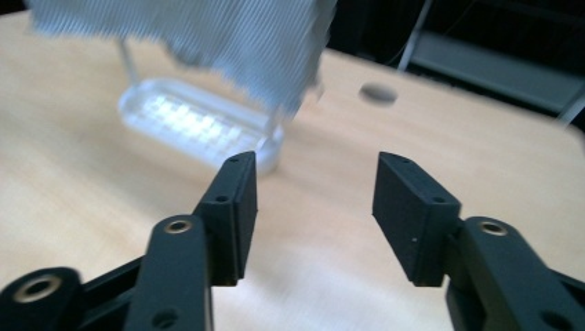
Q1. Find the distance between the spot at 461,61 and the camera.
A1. about 1.410 meters

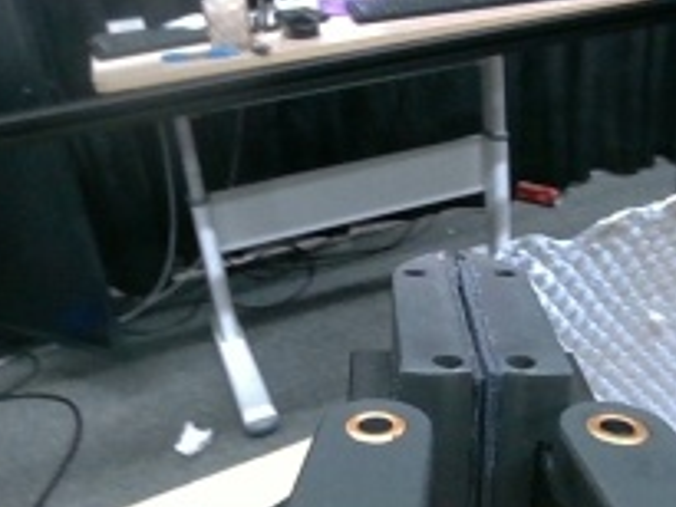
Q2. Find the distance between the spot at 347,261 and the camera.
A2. about 2.084 meters

